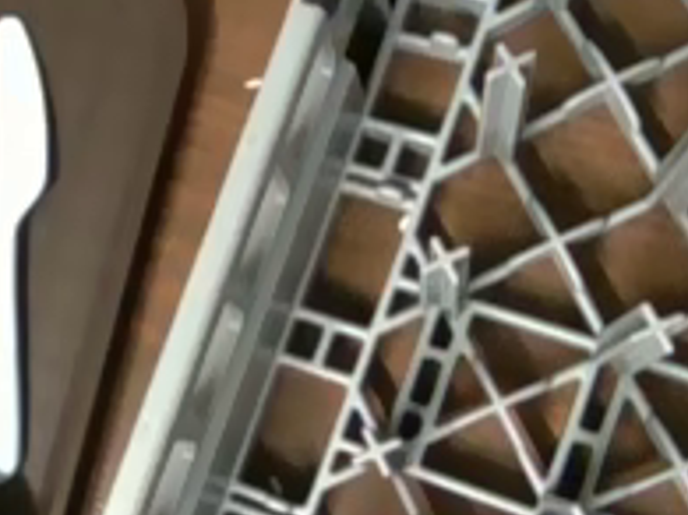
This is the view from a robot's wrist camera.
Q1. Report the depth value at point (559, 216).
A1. From the viewpoint of this photo, point (559, 216) is 39.0 cm away.

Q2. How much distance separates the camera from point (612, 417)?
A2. The depth of point (612, 417) is 36.8 cm.

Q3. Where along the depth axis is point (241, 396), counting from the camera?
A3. The distance between the camera and point (241, 396) comes out to 35.5 cm.

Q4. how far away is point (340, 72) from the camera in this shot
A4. From the lens, point (340, 72) is about 35.4 cm away.

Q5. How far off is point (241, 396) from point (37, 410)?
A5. Measured in 3D, the distance from point (37, 410) to point (241, 396) is 8.6 cm.

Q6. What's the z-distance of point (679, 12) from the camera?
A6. The distance between the lens and point (679, 12) is 39.8 cm.

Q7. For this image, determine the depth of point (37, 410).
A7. Measured from the camera, point (37, 410) is 39.3 cm away.

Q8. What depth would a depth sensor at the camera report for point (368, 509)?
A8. Seen from the camera, point (368, 509) lies at a depth of 37.7 cm.

